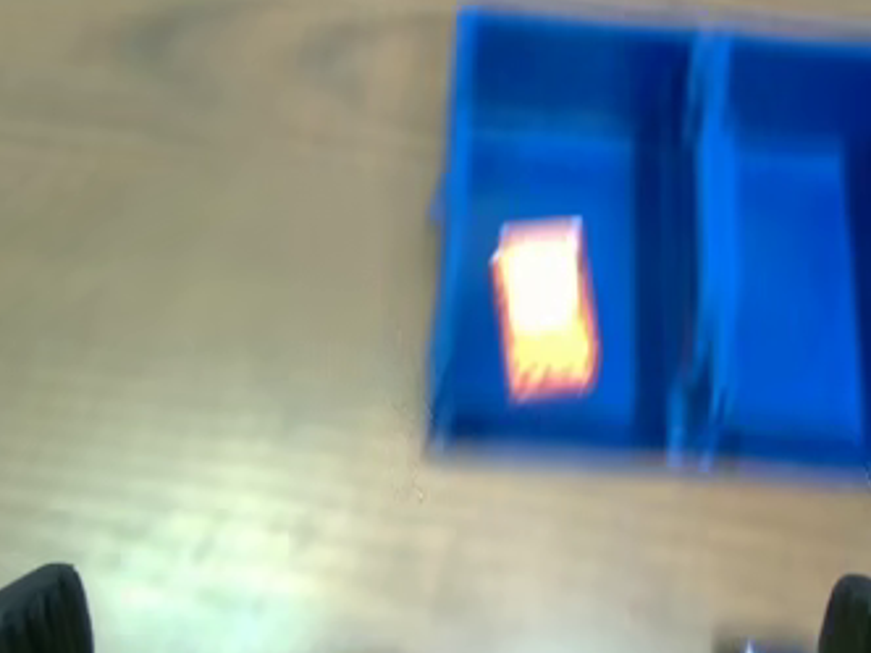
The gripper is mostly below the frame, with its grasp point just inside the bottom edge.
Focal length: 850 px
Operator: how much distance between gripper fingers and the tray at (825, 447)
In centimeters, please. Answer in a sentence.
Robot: The Euclidean distance from the gripper fingertips to the tray at (825, 447) is 30.2 centimeters.
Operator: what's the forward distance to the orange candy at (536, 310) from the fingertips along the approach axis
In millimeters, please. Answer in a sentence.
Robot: The approach-axis offset between the TCP and the orange candy at (536, 310) is 230 millimeters.
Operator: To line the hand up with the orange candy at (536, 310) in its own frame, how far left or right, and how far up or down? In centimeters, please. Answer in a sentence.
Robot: The sideways and vertical offset from the gripper's axis to the orange candy at (536, 310) is 2.3 centimeters to the right and 7.4 centimeters down.
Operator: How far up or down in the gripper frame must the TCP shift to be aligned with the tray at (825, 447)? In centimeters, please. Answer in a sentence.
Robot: For the arm to point straight at the tray at (825, 447), its up/down shift in the tool frame is 13.3 centimeters down.
